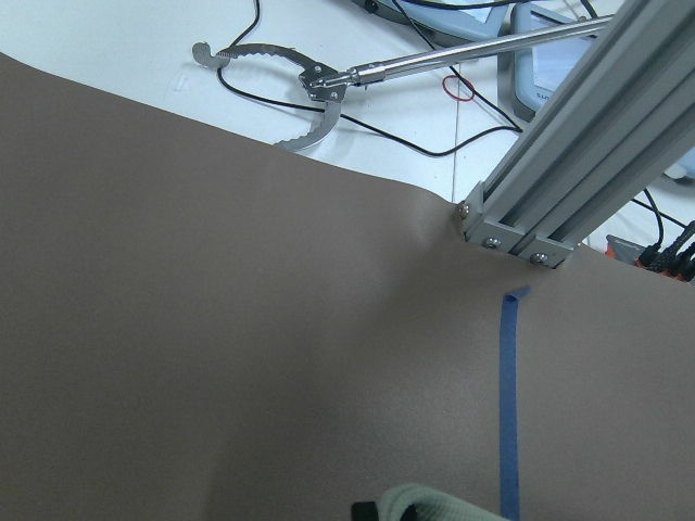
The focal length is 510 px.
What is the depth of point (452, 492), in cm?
23.2
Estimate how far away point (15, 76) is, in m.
0.282
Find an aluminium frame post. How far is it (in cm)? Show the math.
Pixel: (554, 140)
Opposite edges: (552, 97), (654, 180)
Size in pixels = √((654 - 552)² + (180 - 97)²) = 132 px
Actual size ≈ 6.6 cm
Distance = focal length × actual size / size in pixels = 510 × 6.6 / 132 = 25.5 cm
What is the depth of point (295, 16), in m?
0.566
